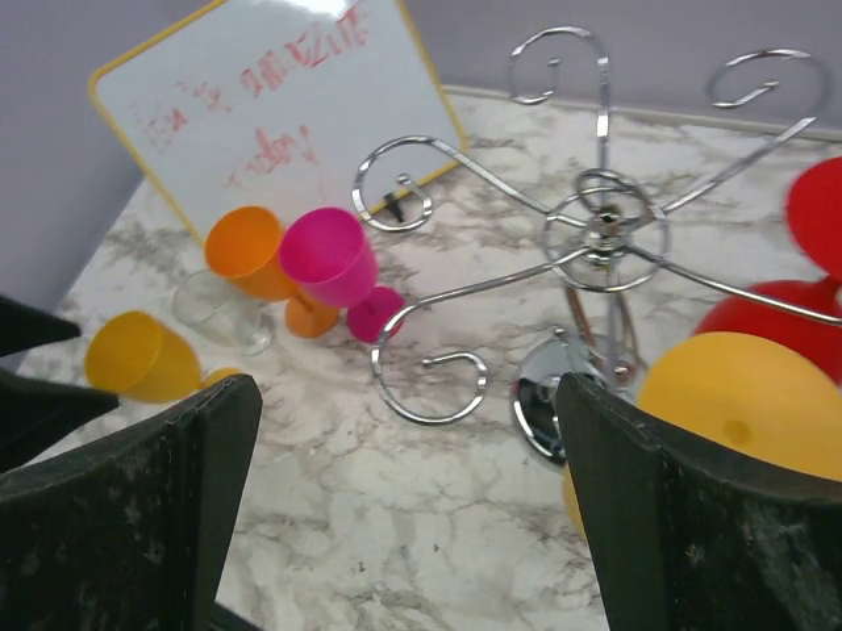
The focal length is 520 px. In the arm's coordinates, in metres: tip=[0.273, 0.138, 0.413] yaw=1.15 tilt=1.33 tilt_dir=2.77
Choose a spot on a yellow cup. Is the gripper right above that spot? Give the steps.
Yellow cup: at (159, 367)
Where the gripper would land: (515, 514)
Gap right in the picture: about -0.307 m
Gap up in the picture: about 0.125 m
Picture right, in the arm's axes = (cos(yaw), sin(yaw)) = (cos(1.15), sin(1.15)) = (0.408, 0.913)
Picture up, in the arm's axes = (-sin(yaw), cos(yaw)) = (-0.913, 0.408)
Move = gap right * picture right + gap up * picture up = -0.307 * (0.408, 0.913) + 0.125 * (-0.913, 0.408) = (-0.239, -0.229) m
New position = tip + move = (0.273, 0.138) + (-0.239, -0.229) = (0.034, -0.091) m
Distance to move = sqrt((-0.239)^2 + (-0.229)^2) = 0.331 m
Lined up (within 0.02 m)? 0.331 >= 0.02, so no
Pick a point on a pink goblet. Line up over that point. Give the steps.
Pink goblet: at (325, 249)
Where the gripper would land: (515, 514)
Gap right in the picture: about -0.162 m
Gap up in the picture: about 0.251 m
Picture right, in the arm's axes = (cos(yaw), sin(yaw)) = (cos(1.15), sin(1.15)) = (0.408, 0.913)
Picture up, in the arm's axes = (-sin(yaw), cos(yaw)) = (-0.913, 0.408)
Move = gap right * picture right + gap up * picture up = -0.162 * (0.408, 0.913) + 0.251 * (-0.913, 0.408) = (-0.295, -0.045) m
New position = tip + move = (0.273, 0.138) + (-0.295, -0.045) = (-0.022, 0.093) m
Distance to move = sqrt((-0.295)^2 + (-0.045)^2) = 0.298 m
Already lined up (within 0.02 m)? 0.298 >= 0.02, so no
